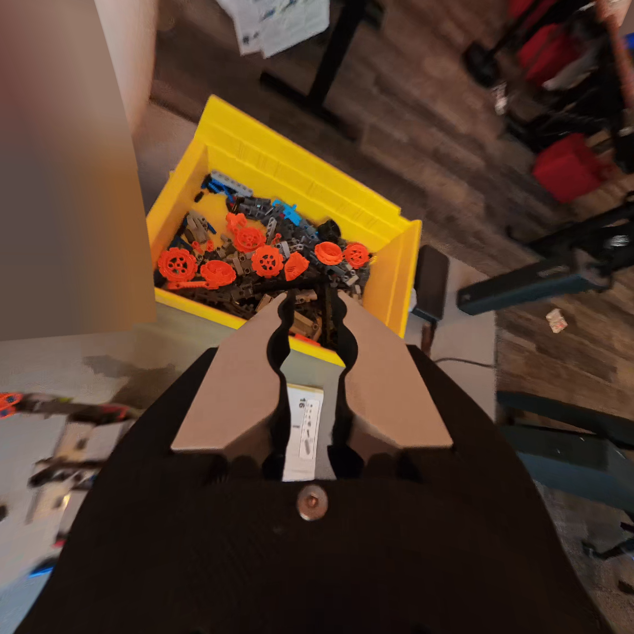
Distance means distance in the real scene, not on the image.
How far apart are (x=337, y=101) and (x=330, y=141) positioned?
0.297 m

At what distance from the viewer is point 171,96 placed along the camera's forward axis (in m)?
1.128

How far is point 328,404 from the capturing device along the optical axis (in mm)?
357

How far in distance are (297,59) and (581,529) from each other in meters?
3.110

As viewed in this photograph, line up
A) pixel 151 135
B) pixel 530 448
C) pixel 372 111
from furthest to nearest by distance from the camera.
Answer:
pixel 372 111, pixel 530 448, pixel 151 135

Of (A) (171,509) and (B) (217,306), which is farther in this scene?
(B) (217,306)

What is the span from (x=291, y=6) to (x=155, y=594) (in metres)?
1.506

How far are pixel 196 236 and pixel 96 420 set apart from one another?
22.3cm

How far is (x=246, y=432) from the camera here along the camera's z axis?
6.7 centimetres

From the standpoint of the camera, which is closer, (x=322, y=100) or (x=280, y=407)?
(x=280, y=407)

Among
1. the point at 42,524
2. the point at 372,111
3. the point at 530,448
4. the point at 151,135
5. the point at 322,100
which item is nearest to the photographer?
the point at 42,524

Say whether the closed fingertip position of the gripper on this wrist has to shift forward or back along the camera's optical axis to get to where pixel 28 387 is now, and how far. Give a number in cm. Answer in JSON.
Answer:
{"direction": "forward", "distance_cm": 9.3}

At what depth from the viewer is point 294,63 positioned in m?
1.443

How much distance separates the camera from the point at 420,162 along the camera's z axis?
1687mm

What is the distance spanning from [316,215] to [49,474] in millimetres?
360

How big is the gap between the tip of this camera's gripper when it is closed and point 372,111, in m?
1.940

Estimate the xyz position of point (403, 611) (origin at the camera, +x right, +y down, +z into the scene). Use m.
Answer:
(0.012, 0.043, 0.038)

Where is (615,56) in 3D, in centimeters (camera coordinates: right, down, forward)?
(180.7, -157.9, 161.2)

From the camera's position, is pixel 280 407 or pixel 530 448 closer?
pixel 280 407

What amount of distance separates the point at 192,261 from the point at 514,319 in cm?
200.3

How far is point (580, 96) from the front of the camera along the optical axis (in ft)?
6.722

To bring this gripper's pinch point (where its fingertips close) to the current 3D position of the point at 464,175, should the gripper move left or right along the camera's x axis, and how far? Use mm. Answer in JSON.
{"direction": "right", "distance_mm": 1025}

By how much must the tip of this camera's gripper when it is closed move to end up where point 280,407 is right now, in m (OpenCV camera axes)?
(-0.008, 0.038, -0.080)

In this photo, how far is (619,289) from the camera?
2.427 m

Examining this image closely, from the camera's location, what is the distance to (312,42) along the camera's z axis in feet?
4.993

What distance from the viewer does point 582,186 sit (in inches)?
84.06

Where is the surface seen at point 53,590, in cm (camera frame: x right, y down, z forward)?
(-4.3, 4.5, 4.3)
